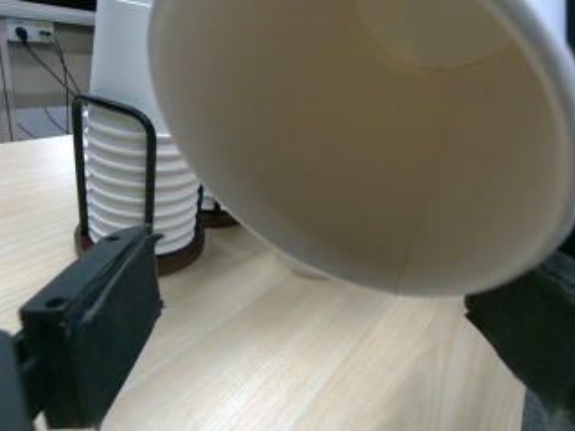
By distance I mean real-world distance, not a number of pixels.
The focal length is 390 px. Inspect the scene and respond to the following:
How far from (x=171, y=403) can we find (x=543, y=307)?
196 mm

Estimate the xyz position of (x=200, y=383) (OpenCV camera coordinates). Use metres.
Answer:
(-0.050, 0.097, 0.224)

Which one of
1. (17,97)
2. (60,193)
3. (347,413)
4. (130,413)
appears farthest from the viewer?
(17,97)

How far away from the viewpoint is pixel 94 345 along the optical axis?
0.070m

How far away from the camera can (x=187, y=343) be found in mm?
248

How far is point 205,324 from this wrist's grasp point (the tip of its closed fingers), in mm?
179

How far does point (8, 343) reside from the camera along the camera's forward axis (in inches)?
2.45

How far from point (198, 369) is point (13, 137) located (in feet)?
5.052

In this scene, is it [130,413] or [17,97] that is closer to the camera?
[130,413]

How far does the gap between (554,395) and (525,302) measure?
1.7 centimetres

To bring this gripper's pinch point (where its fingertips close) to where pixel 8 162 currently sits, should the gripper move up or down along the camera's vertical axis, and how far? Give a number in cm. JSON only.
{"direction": "up", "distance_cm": 6.6}

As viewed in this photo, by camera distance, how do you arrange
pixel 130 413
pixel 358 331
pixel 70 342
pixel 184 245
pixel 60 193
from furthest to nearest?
pixel 60 193, pixel 184 245, pixel 358 331, pixel 130 413, pixel 70 342

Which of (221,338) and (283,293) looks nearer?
(221,338)

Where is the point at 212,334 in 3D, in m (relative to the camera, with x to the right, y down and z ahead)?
(-0.050, 0.080, 0.259)

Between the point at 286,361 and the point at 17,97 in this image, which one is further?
the point at 17,97

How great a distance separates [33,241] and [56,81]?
4.389 feet

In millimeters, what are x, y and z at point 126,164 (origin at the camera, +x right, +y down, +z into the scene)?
(-109, -35, 262)

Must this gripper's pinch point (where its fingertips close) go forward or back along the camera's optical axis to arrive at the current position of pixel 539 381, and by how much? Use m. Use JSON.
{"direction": "back", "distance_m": 0.041}

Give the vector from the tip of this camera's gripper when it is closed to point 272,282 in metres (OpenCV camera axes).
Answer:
(-0.021, 0.048, 0.206)

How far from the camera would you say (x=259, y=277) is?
0.323 m

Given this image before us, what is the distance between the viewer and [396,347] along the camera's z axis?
28.1 cm

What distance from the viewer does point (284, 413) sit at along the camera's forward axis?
0.714 feet

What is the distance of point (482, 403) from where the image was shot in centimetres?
24.9

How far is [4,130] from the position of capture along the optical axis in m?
1.362

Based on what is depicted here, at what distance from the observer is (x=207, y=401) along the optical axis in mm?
215

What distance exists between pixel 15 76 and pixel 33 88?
62 mm

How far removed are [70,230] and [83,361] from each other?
12.02 inches
